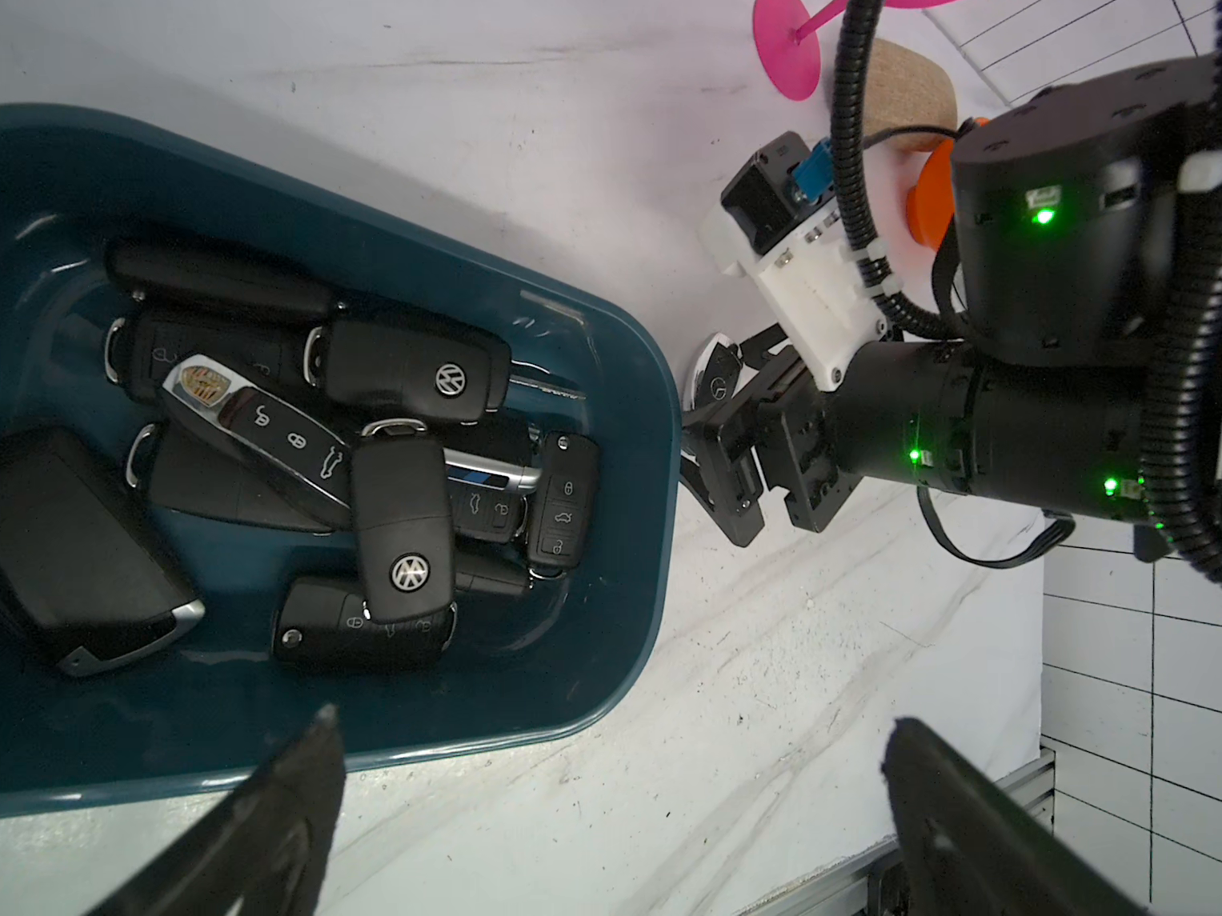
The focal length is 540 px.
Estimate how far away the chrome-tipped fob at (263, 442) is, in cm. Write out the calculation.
True size ≈ 2.4 cm
Edge pixels: (248, 465), (291, 404)
Apparent size = sqrt((291 - 248)^2 + (465 - 404)^2) = 75 px
Depth = focal length * true size / apparent size = 540 * 2.4 / 75 = 17.3 cm
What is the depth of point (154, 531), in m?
0.18
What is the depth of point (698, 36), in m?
0.34
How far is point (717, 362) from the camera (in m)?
0.33
